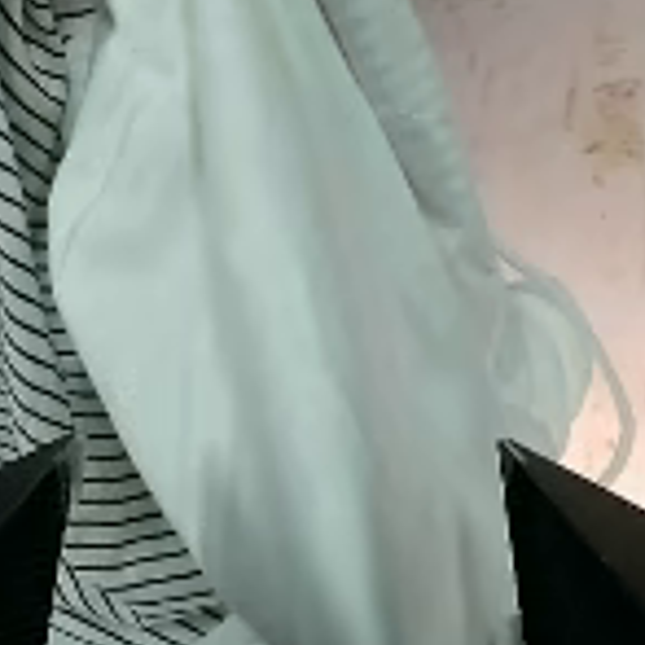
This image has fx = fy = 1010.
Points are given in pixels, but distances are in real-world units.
The distance of the point at x=607, y=287 from the point at x=594, y=375 is about 43 mm.
Along the camera's viewing axis, the point at x=502, y=199 is 458 mm out.
From the viewpoint of this photo, the point at x=550, y=278 is 421 mm away.
